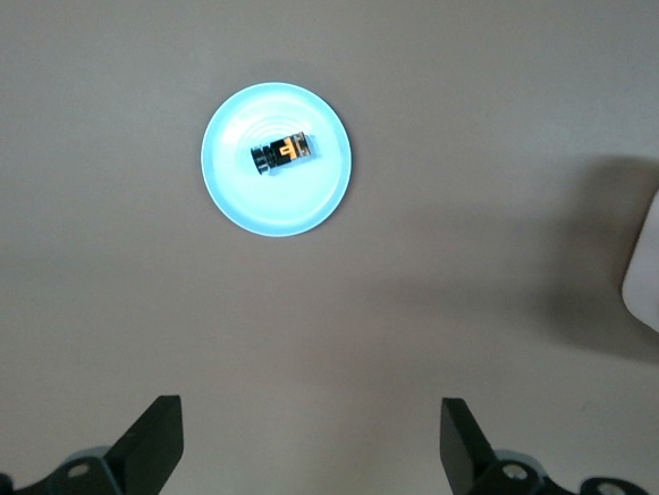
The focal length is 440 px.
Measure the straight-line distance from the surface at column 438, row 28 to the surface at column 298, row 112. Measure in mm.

approximately 192 millimeters

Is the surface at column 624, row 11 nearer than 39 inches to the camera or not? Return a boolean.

true

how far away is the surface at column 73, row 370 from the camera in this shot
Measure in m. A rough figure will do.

approximately 0.63 meters

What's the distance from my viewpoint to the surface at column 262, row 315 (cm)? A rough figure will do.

approximately 60 centimeters

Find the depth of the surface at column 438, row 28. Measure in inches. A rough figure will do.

approximately 20 inches

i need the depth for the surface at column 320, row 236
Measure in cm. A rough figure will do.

approximately 57 centimeters

